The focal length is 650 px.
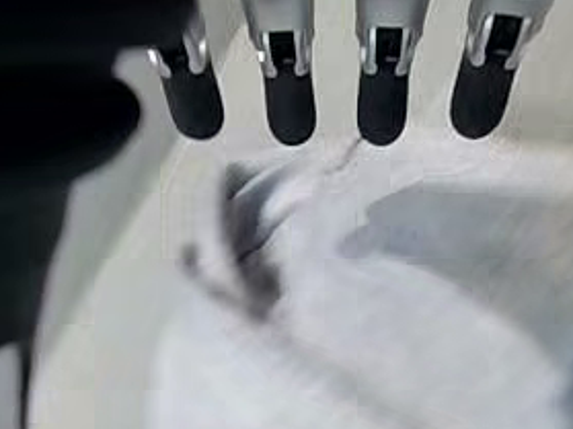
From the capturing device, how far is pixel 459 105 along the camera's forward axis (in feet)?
0.558

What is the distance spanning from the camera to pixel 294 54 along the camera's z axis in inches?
6.88

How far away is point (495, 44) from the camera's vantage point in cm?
15.0

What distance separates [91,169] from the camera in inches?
2.39

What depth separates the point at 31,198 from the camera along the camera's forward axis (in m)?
0.058

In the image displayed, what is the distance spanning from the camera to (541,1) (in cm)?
13.4
